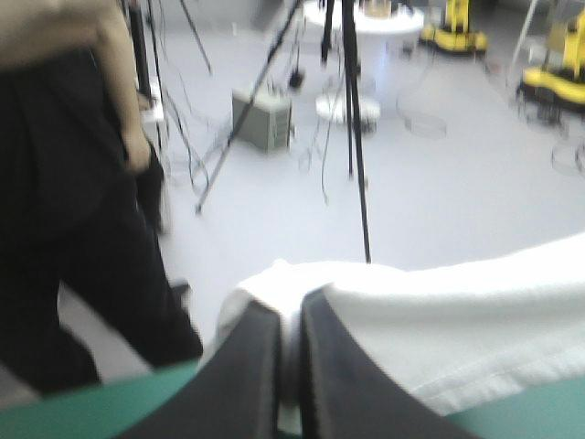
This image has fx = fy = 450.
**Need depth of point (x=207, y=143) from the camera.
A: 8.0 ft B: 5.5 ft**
A

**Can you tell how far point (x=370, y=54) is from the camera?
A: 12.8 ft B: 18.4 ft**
A

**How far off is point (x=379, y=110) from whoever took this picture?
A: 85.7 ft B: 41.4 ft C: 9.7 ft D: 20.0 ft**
C

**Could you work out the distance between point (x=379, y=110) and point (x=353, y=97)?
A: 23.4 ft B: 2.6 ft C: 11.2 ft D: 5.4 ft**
D

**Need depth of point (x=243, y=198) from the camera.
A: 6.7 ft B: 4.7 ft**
A

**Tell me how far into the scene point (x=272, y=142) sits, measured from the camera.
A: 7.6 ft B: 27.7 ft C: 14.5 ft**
A

